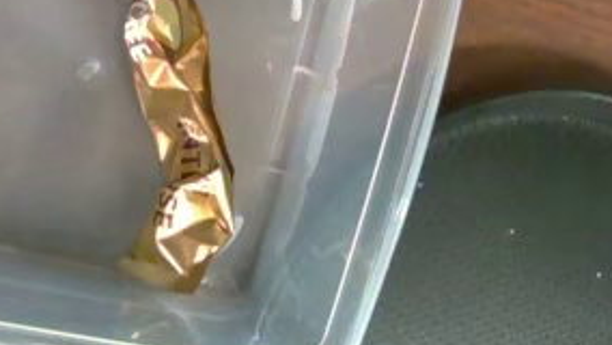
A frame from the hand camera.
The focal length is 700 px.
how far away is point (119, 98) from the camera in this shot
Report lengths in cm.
Its depth is about 29.6 cm.
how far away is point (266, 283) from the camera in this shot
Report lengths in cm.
Its depth is about 31.1 cm.
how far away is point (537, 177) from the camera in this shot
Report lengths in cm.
Its depth is about 37.0 cm.
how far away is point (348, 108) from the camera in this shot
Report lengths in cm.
Its depth is about 28.5 cm.
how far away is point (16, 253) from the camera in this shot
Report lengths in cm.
Its depth is about 28.5 cm.
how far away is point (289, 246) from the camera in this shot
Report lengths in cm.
Its depth is about 30.4 cm.
